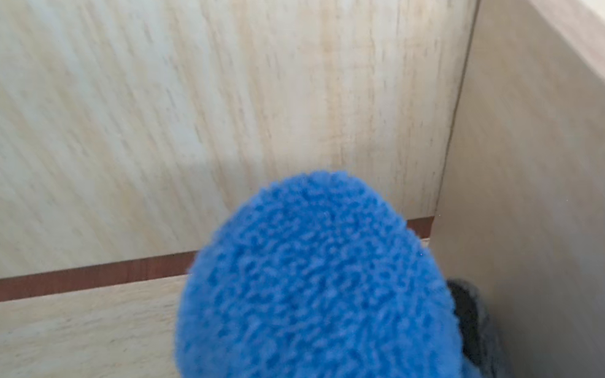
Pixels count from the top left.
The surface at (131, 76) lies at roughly 11 centimetres from the camera.
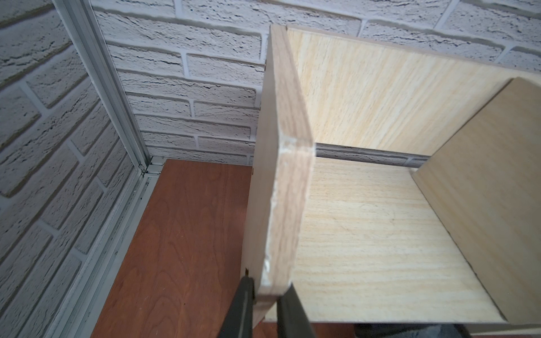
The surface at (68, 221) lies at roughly 34 centimetres from the camera.
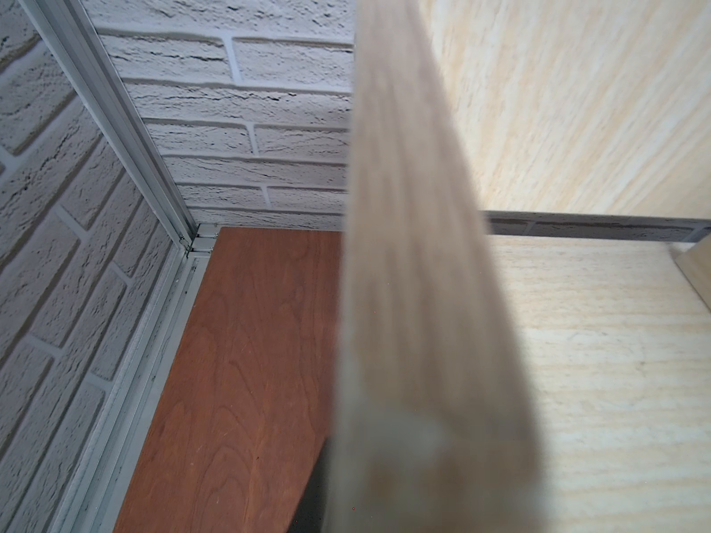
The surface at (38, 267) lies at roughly 31 centimetres from the camera.
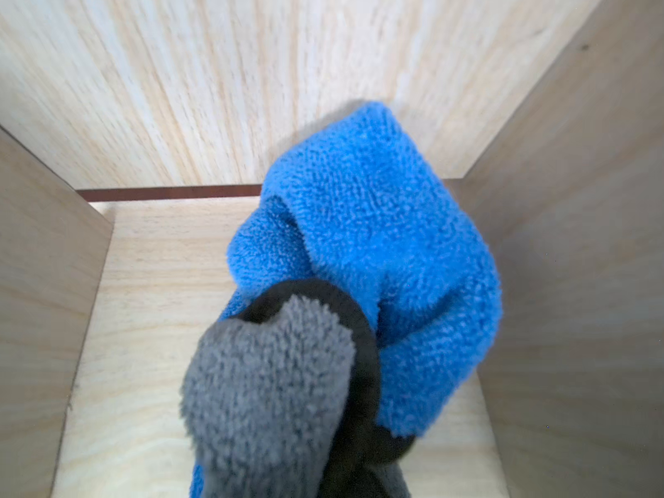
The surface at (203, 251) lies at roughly 14 centimetres from the camera.
